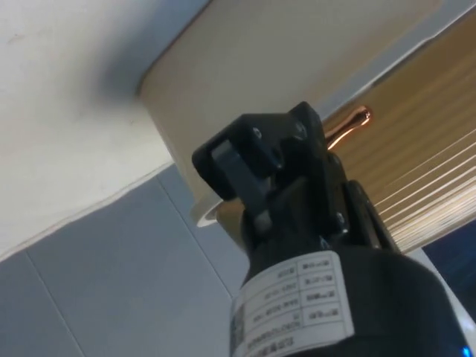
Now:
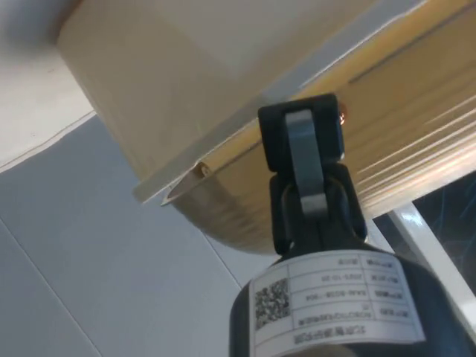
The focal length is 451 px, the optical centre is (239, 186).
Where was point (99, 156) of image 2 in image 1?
[143, 231]
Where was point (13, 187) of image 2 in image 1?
[60, 258]
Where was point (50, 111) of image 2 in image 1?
[123, 162]
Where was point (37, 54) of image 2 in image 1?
[127, 103]
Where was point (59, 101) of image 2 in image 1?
[131, 154]
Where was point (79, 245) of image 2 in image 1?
[116, 318]
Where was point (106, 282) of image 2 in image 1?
out of view
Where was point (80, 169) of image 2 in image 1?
[124, 243]
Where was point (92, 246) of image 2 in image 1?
[129, 320]
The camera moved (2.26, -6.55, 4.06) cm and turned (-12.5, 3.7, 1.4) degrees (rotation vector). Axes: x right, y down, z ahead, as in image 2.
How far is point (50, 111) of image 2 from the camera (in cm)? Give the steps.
In image 1: (123, 162)
Lens distortion: small
Without the rotation = (123, 162) rotated by (12.5, -3.7, -1.4) degrees = (85, 62)
Parallax in y = 62 − 111 = -49 px
Pixels from centre = 62 − 186 = -124 px
Depth = (focal length × move down − pixels from centre × move ahead) ÷ parallax = (451 × (-6.55) − (-124) × 4.06) ÷ (-49) = (-2954.05 − (-503.44)) ÷ (-49) = -2450.61 ÷ (-49) = 50.0 cm
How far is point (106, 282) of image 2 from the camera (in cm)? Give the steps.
In image 1: out of view, so can't triangulate
Estimated depth ≈ 126.1 cm
